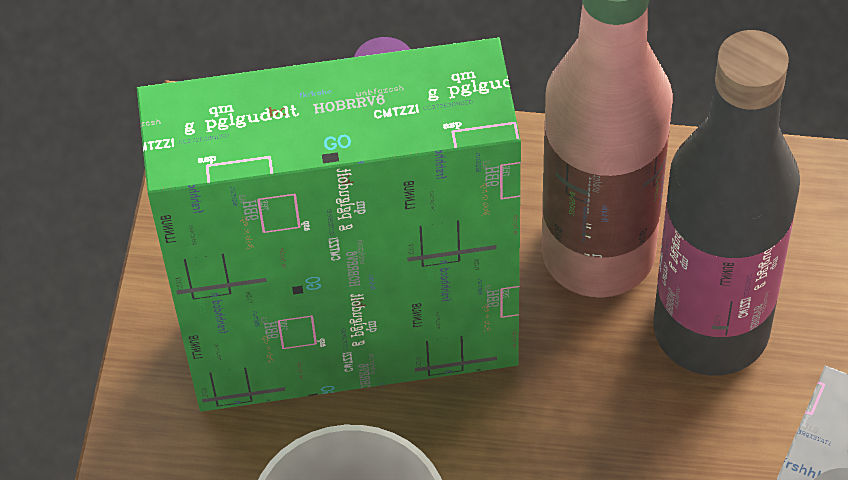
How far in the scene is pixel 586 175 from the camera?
1109mm

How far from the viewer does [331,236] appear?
1.05 meters

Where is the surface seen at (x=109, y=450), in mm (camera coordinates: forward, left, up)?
(1166, 157, -105)

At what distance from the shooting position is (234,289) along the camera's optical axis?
107.9 cm

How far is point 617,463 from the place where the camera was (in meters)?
1.15

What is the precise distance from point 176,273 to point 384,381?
159 mm

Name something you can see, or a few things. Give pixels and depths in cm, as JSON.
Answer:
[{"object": "bottle", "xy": [728, 216], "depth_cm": 105.6}]

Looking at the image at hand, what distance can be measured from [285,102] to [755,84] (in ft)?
0.67

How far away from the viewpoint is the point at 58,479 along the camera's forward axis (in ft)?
7.03

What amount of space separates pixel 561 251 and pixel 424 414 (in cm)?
10.8

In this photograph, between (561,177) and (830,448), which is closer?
(830,448)

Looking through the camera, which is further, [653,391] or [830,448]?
[653,391]

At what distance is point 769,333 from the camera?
1177 mm

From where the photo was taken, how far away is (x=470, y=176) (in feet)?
3.37

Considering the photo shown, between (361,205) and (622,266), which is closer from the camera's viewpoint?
(361,205)

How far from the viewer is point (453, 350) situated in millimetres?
1160

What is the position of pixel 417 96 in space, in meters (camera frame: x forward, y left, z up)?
(1.023, 0.003, 0.063)

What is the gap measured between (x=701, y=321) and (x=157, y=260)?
290 millimetres
